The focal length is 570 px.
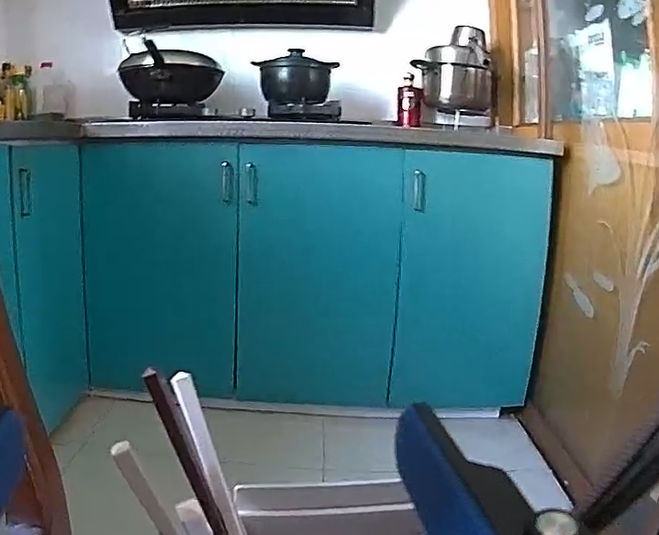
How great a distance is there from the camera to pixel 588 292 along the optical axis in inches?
52.02

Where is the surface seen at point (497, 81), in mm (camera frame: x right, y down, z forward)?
(620, -649, 1887)

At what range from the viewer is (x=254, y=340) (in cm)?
152.3

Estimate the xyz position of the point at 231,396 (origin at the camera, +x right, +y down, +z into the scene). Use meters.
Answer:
(-0.270, 0.368, 1.559)

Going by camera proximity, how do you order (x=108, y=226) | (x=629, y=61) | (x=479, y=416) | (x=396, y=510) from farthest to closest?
(x=479, y=416) → (x=108, y=226) → (x=629, y=61) → (x=396, y=510)

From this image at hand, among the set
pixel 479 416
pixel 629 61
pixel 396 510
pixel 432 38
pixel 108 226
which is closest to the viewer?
pixel 396 510

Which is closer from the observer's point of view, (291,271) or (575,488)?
(575,488)

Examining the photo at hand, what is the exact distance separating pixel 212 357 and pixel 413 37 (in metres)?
1.288

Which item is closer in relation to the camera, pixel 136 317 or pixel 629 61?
pixel 629 61

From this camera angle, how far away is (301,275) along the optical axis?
1493 millimetres

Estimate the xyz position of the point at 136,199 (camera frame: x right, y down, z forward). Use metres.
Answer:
(-0.505, -0.181, 1.419)

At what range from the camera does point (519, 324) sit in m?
1.565

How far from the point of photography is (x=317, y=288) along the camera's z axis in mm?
1502

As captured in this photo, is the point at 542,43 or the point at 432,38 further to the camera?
the point at 432,38

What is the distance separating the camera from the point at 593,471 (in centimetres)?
118.9

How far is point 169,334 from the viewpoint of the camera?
59.21 inches

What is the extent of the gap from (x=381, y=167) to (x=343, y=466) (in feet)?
2.489

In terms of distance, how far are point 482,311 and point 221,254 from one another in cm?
73.7

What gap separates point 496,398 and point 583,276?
1.543 ft

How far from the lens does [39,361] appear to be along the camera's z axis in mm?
1183

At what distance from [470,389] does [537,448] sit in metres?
0.269

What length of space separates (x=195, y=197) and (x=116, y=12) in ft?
2.706

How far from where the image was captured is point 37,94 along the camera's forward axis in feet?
5.891
